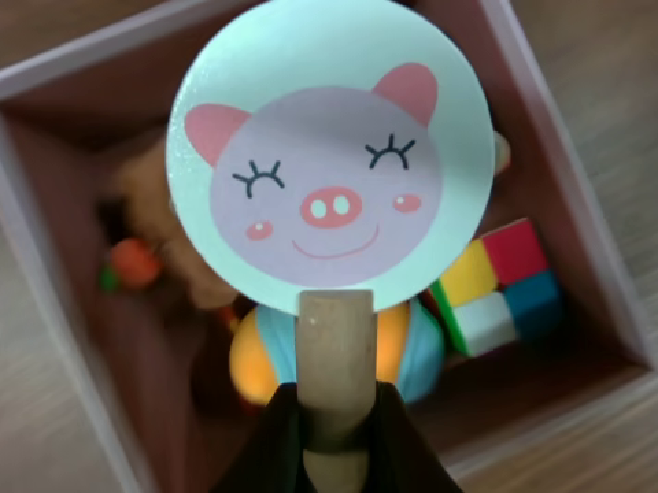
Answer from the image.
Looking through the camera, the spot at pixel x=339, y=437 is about 8 cm away.
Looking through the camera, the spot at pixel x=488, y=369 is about 21 cm away.
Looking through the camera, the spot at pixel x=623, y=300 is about 16 cm away.
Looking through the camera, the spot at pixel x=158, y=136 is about 24 cm away.
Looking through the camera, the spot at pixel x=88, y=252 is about 19 cm away.
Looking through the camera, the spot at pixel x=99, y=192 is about 23 cm away.
